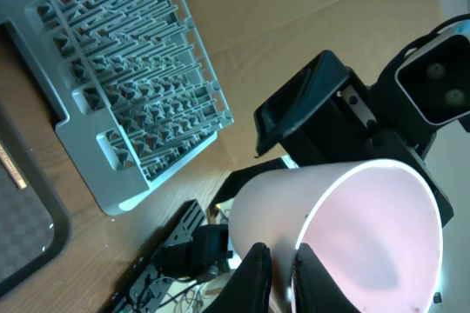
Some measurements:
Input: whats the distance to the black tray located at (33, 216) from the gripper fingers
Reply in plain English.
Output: From the end effector fingertips to the black tray located at (33, 216) it is 420 mm.
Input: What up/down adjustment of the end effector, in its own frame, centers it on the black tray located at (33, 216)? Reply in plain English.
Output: In the end effector's frame, the vertical correction needed to align with the black tray located at (33, 216) is 159 mm down.
